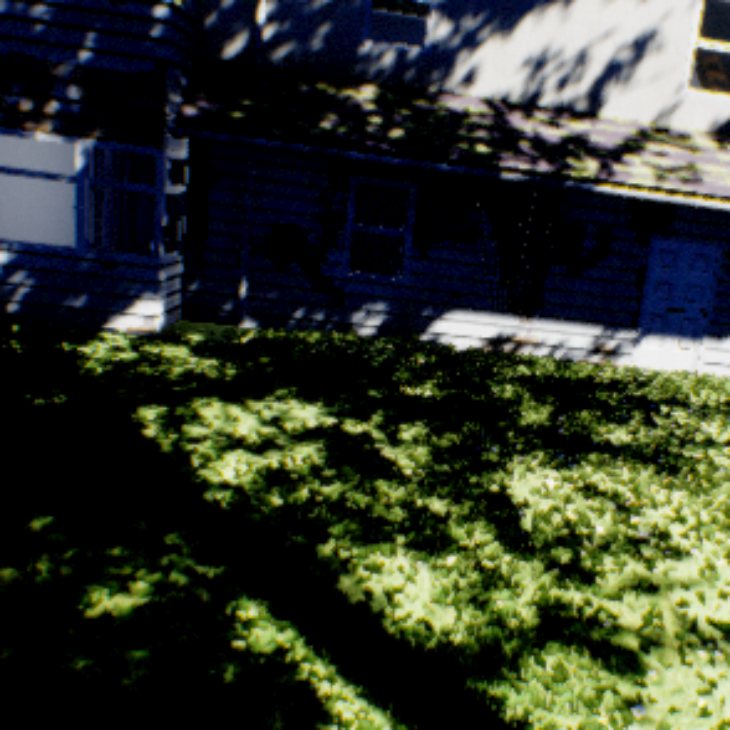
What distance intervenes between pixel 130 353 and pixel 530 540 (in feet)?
20.8

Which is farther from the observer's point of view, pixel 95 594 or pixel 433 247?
pixel 433 247

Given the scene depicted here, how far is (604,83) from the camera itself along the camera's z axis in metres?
11.9

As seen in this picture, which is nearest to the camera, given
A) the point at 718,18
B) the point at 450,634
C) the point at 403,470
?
the point at 450,634

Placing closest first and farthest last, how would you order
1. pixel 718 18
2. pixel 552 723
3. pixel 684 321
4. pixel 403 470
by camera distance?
pixel 552 723 → pixel 403 470 → pixel 684 321 → pixel 718 18

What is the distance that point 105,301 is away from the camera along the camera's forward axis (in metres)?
12.1

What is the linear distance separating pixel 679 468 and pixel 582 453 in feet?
3.75

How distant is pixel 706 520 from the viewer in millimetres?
7357

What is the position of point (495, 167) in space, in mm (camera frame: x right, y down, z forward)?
(1899, -2820, 11168)

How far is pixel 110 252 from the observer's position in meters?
12.0

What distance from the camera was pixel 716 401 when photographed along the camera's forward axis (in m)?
10.9

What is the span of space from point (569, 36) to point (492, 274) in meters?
3.86

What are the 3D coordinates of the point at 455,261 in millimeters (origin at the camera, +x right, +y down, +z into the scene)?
(1512, -1658, 12711)

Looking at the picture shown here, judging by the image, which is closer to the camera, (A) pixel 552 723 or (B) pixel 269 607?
(A) pixel 552 723

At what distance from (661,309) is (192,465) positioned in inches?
326

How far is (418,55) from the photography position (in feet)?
39.7

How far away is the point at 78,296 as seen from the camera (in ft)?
39.8

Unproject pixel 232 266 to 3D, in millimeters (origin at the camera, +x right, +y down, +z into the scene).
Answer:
(-1960, -1537, 13020)

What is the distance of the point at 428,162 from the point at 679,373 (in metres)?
5.69

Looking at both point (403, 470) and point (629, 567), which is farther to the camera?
point (403, 470)

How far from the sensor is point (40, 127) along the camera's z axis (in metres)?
11.7

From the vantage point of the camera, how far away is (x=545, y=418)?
32.2 ft

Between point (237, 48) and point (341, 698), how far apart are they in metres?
10.1
